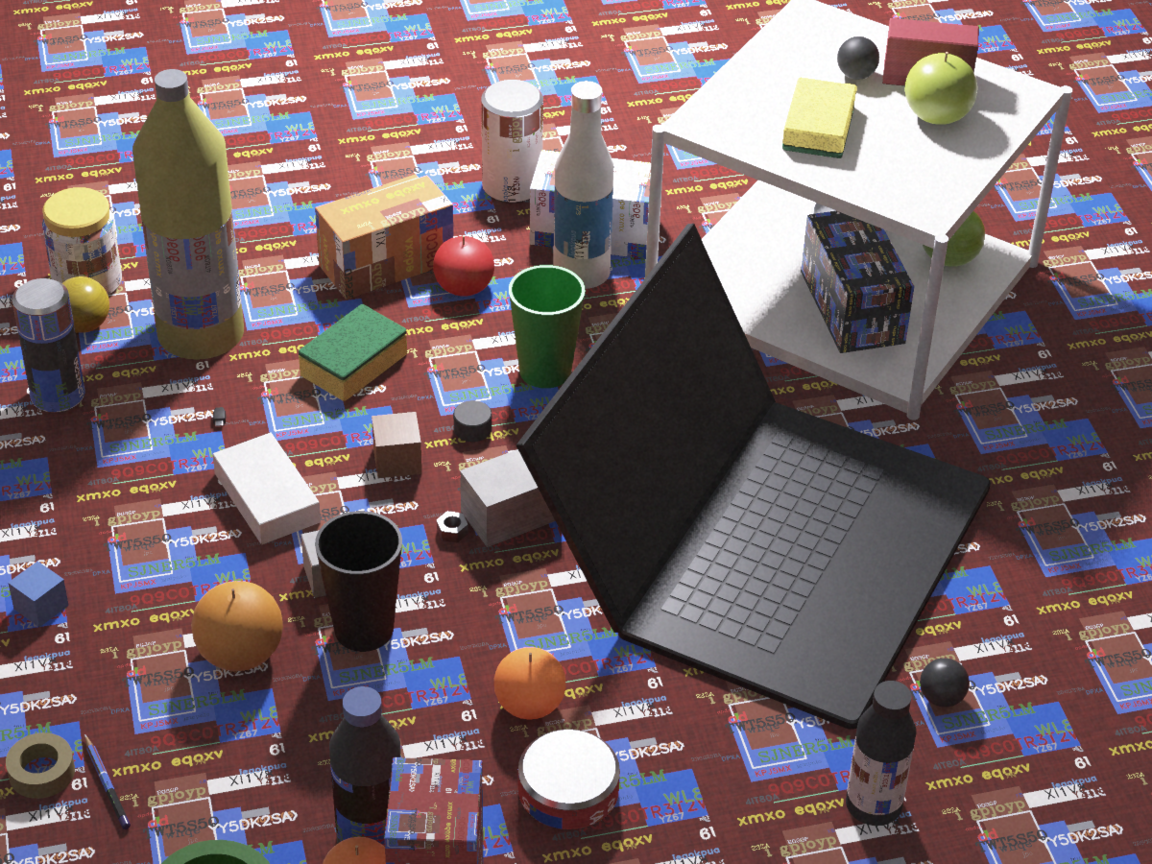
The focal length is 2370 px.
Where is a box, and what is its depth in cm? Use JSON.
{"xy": [856, 281], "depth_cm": 234.9}
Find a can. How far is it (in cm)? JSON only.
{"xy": [48, 345], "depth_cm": 225.8}
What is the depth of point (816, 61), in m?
2.391
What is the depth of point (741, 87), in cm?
235.6
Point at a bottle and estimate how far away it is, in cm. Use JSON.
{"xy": [187, 225], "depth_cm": 226.6}
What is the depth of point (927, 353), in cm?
228.2
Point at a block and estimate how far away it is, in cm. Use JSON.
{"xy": [925, 43], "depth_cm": 232.5}
